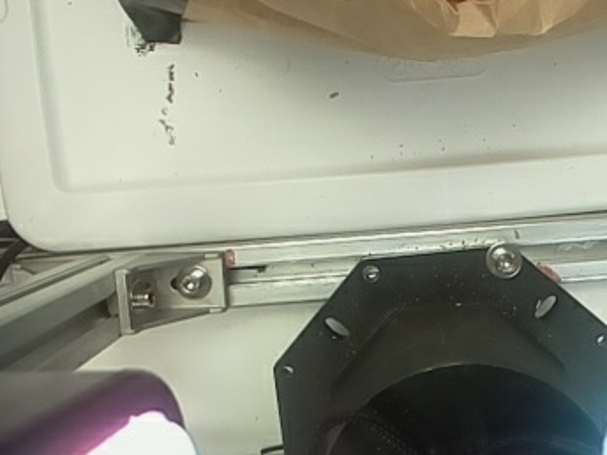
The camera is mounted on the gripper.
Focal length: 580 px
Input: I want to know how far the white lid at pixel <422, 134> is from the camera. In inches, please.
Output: roughly 10.2 inches
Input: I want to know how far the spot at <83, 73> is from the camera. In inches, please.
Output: roughly 10.8 inches
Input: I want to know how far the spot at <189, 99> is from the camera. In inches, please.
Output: roughly 10.6 inches
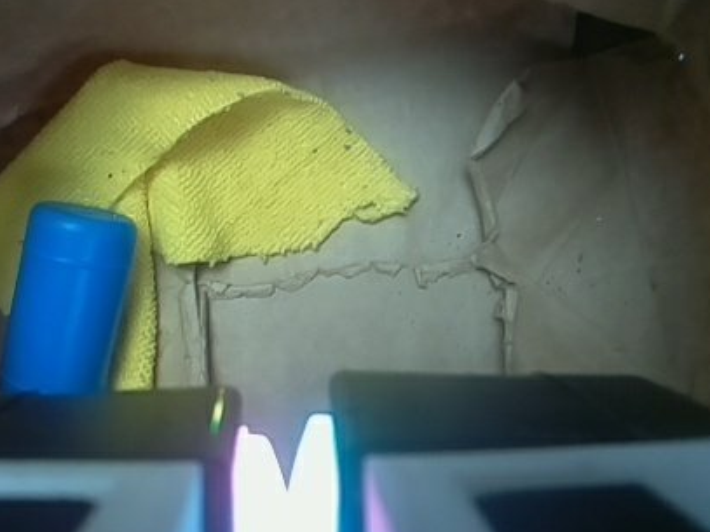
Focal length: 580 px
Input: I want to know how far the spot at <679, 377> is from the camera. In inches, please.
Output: roughly 8.2 inches
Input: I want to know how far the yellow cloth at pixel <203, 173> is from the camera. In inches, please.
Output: roughly 7.6 inches
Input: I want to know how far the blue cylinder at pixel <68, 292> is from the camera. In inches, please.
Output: roughly 6.6 inches
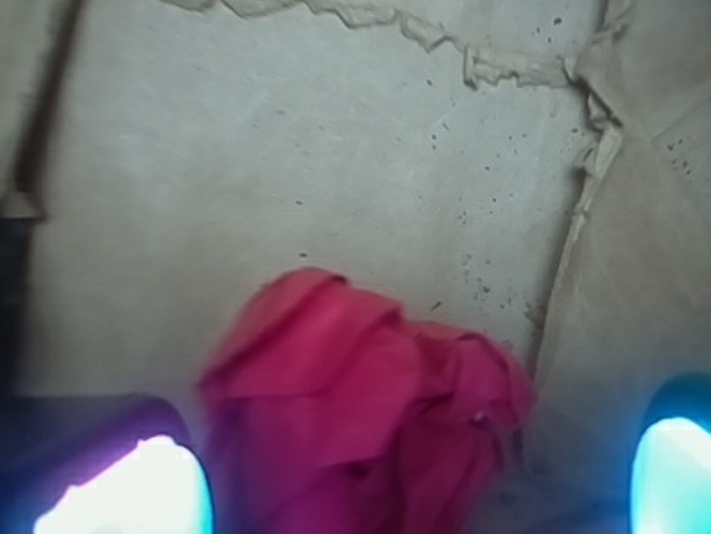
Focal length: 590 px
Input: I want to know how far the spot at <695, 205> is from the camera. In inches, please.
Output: roughly 4.5 inches
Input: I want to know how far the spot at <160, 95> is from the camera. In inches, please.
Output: roughly 4.5 inches
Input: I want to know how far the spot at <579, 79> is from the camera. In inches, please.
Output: roughly 4.4 inches
